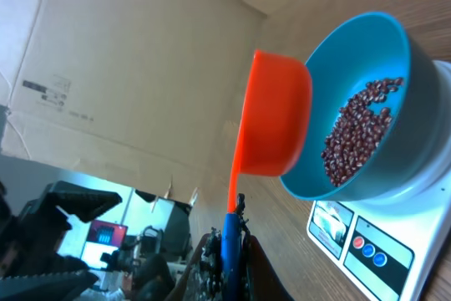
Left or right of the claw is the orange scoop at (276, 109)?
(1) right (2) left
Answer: 1
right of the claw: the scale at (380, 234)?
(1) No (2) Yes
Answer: 2
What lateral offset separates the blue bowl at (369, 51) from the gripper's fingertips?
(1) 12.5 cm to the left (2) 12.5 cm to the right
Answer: 2
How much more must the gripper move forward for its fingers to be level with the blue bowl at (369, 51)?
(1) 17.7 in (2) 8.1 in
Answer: 2
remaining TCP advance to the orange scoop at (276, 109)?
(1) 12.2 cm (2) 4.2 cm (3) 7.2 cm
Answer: 2
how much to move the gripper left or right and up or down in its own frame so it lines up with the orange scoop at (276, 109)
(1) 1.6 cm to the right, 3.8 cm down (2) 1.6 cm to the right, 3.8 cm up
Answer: 2
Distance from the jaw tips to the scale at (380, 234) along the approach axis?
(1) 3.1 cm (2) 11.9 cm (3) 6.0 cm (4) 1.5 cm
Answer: 2
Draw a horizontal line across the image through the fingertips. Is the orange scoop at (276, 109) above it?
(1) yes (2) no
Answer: 1
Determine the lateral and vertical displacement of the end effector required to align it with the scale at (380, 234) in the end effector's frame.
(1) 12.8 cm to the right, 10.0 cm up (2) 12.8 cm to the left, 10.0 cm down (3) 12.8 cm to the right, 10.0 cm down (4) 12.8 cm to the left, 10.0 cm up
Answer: 3
